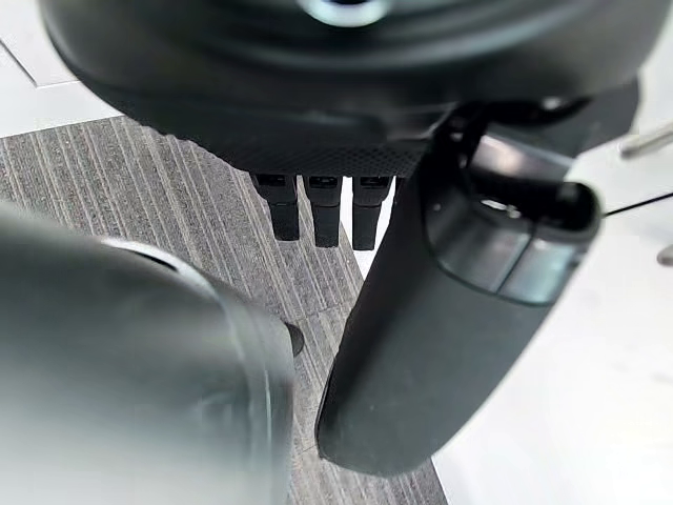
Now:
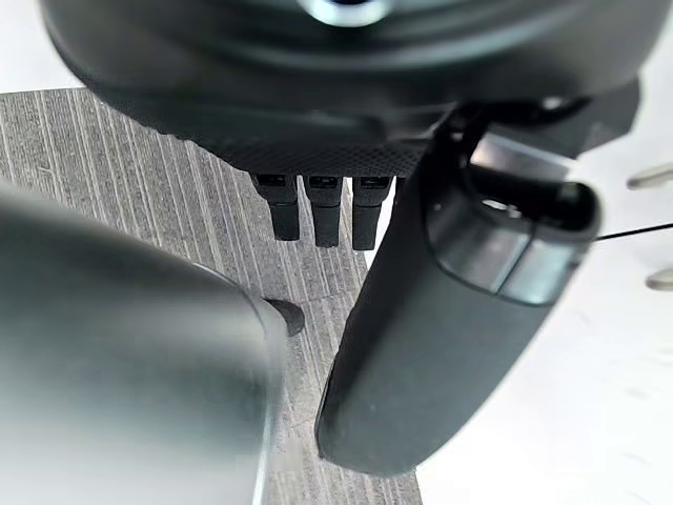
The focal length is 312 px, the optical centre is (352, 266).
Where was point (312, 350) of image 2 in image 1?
[316, 368]
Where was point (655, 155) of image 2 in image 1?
[649, 119]
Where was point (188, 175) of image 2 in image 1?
[165, 204]
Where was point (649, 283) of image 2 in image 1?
[661, 260]
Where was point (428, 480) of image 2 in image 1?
[453, 487]
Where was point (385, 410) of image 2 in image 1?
moved
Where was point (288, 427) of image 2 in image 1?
[301, 452]
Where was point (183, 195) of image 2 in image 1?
[162, 225]
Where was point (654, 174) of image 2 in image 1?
[651, 139]
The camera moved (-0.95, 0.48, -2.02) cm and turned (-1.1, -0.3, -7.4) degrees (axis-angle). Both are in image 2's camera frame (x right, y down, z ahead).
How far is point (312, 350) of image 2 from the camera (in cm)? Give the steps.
Same point in image 1: (316, 368)
Lens distortion: small
Corrected for the turn = (316, 368) rotated by (1.1, 0.3, 7.4) degrees = (305, 356)
Disparity in x = 305 - 312 = -7 px, too small to triangulate
Depth ≈ 61.5 cm
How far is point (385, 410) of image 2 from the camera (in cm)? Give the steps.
Same point in image 1: it moved, so can't triangulate
Depth ≈ 6.4 cm
